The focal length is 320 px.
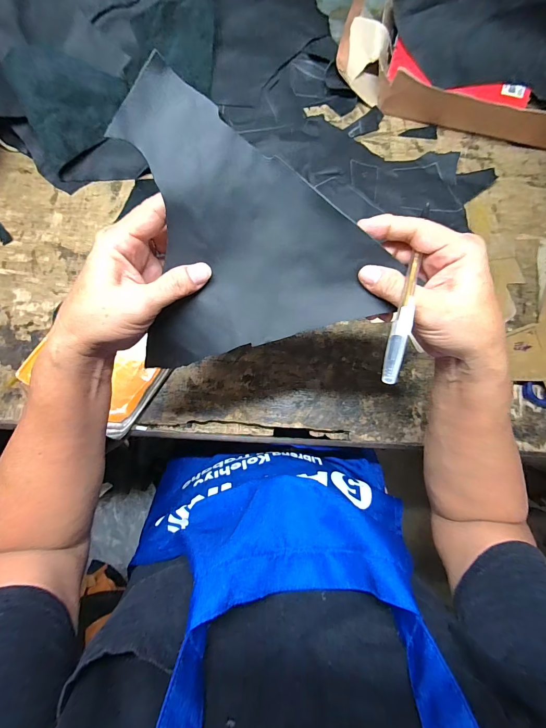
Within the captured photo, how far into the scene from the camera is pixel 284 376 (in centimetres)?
40.7

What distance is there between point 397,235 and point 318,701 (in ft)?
0.921

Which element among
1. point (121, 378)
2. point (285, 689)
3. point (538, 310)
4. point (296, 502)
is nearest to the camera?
point (285, 689)

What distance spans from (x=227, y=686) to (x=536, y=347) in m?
0.476

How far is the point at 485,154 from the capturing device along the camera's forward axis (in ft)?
1.560

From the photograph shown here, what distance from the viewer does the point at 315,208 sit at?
221mm

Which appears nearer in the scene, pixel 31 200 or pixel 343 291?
pixel 343 291

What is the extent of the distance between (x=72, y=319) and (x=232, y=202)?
0.128 metres

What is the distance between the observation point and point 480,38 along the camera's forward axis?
439 millimetres

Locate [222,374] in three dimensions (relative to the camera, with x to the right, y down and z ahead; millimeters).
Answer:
(-63, 13, 405)

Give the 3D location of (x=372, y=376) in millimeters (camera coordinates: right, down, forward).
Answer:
(127, 16, 414)

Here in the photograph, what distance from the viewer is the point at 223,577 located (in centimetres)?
20.5

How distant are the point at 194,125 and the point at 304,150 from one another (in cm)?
30.7

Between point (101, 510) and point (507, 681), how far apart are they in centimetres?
103.9

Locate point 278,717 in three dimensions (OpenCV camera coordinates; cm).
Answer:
(0.3, 18.4, 16.8)

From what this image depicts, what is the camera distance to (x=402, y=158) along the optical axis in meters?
0.470

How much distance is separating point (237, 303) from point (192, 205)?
7.1cm

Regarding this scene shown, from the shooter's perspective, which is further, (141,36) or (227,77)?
(227,77)

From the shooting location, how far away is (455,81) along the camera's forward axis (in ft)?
1.547

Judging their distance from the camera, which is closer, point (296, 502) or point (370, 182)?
point (296, 502)

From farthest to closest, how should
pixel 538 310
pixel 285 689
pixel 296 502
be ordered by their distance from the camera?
pixel 538 310, pixel 296 502, pixel 285 689

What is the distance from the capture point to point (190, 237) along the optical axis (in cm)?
22.1

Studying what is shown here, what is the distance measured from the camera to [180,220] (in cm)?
21.2
